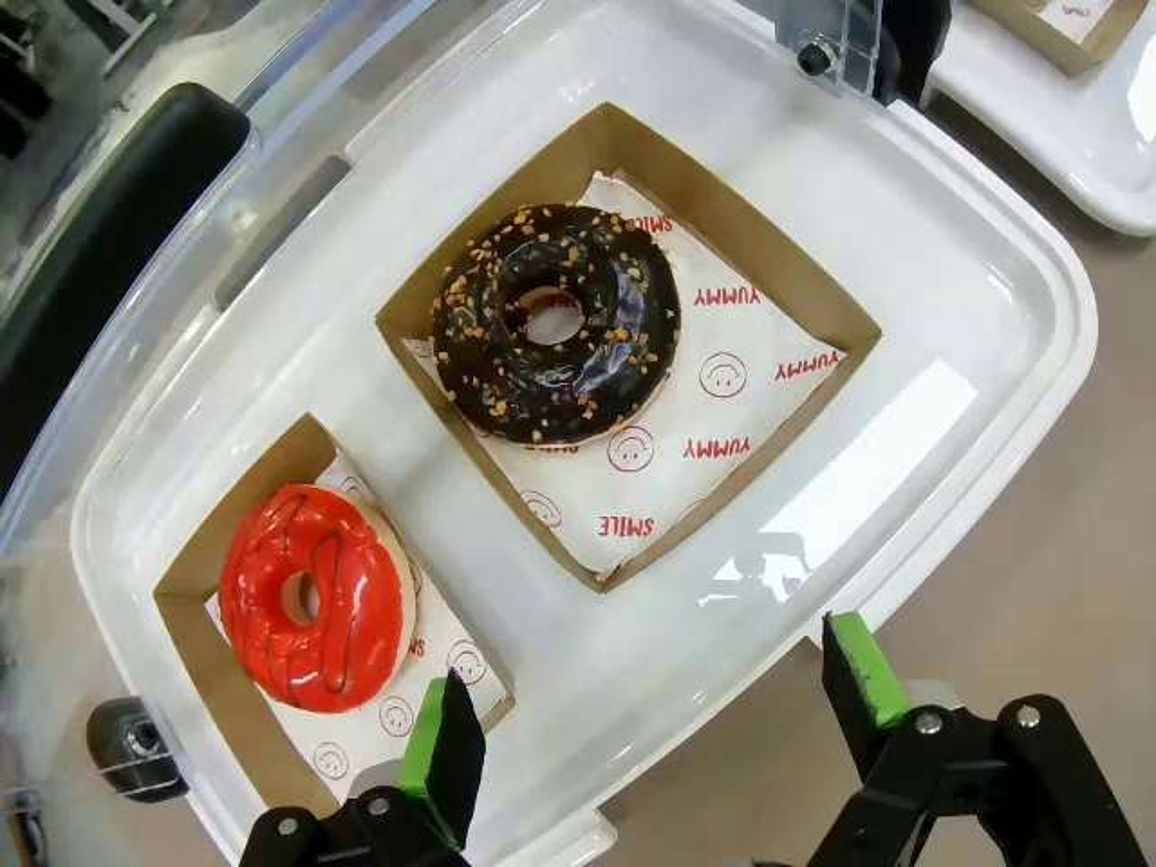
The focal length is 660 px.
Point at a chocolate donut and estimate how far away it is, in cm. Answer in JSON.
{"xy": [531, 392], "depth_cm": 22.2}
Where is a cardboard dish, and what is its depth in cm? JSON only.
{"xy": [611, 143], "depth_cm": 24.0}
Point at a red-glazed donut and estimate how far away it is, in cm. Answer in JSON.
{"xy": [322, 667], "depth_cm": 23.0}
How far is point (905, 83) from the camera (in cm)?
20.4
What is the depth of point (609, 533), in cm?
23.5
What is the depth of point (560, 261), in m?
0.221
